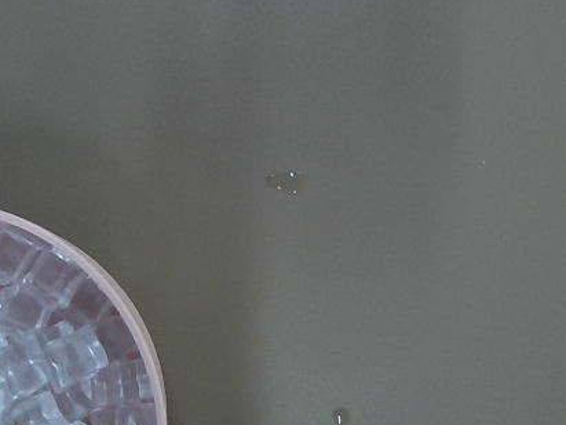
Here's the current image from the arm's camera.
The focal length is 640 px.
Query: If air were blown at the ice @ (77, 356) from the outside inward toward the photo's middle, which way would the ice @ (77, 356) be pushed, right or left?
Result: right
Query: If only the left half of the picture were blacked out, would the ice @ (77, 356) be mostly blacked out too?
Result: yes
